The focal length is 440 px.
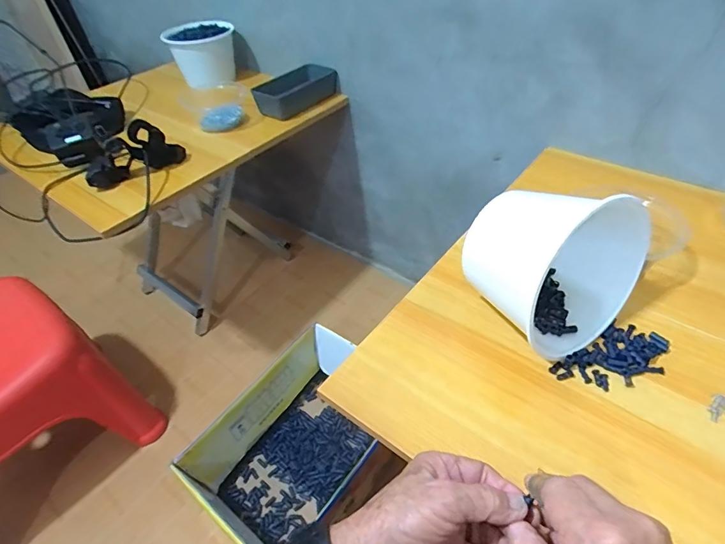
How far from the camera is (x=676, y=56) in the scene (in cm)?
58.6

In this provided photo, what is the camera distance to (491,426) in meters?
0.414

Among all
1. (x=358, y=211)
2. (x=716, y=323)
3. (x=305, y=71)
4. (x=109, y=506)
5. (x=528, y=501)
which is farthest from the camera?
(x=358, y=211)

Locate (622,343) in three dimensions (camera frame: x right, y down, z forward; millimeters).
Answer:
(275, 75, 461)

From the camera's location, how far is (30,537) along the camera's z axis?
83.5cm

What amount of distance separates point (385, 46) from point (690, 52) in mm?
512

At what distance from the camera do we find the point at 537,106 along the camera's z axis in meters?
0.747

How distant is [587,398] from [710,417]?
105 millimetres

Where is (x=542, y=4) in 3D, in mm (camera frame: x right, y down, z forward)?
(268, -398, 649)

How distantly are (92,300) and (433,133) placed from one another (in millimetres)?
1110

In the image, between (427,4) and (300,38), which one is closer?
(427,4)

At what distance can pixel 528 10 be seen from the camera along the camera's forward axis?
668 millimetres

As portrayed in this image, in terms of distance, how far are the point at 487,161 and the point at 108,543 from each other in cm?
102.7

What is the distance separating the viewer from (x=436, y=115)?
88.3 cm

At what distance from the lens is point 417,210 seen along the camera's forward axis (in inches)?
42.52

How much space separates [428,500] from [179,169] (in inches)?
29.20

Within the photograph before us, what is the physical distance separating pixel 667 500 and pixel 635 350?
0.146 m

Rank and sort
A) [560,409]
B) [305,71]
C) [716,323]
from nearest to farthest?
1. [560,409]
2. [716,323]
3. [305,71]

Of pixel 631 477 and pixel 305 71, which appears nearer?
pixel 631 477

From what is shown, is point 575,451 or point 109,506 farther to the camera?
point 109,506

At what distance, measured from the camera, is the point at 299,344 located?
923 millimetres

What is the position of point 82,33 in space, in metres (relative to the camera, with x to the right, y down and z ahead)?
(-0.949, -0.808, 1.477)

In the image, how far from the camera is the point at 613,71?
0.644m
